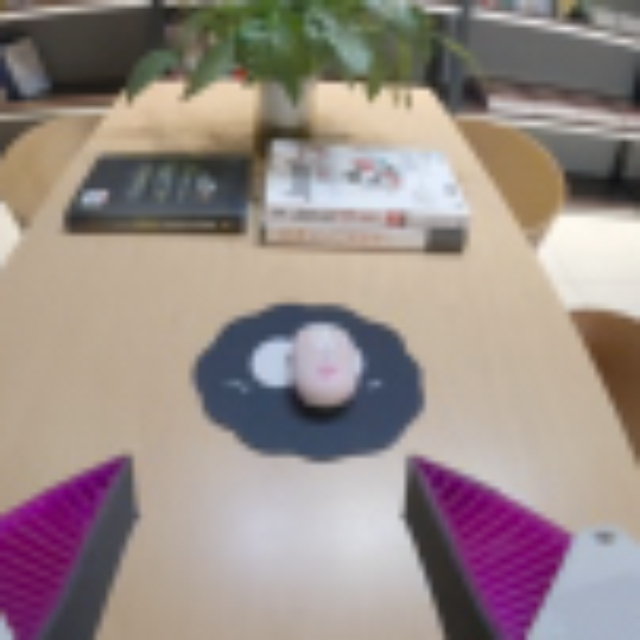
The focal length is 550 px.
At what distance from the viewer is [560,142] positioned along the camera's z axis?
98.36 inches

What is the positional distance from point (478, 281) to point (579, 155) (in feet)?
7.70

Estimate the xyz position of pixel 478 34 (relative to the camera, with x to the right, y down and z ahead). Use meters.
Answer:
(0.728, -1.217, 2.132)

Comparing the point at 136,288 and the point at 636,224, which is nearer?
the point at 136,288

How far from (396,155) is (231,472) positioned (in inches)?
21.49

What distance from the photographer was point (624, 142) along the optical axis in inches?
97.54

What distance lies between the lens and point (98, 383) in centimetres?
50.7

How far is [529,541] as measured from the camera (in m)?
0.11

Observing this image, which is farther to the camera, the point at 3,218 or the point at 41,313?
the point at 3,218

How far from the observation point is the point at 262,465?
0.46 m

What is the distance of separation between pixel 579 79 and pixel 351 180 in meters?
2.19

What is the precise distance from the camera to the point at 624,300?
193.2 centimetres

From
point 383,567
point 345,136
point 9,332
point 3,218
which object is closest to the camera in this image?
point 383,567

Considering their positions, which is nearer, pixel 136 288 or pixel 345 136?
pixel 136 288

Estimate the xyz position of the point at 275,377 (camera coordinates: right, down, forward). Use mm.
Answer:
(-42, 55, 532)

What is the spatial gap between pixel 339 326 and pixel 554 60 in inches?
90.04

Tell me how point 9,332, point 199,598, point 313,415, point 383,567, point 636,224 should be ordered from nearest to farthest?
1. point 199,598
2. point 383,567
3. point 313,415
4. point 9,332
5. point 636,224

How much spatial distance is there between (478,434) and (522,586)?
418 mm

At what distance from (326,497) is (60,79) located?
7.803 feet

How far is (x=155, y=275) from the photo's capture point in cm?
63.5

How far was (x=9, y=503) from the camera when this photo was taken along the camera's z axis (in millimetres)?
396

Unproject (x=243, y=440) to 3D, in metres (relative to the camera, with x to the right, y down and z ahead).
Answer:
(-0.064, 0.106, 0.474)

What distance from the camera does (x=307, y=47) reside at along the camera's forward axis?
68.8 centimetres
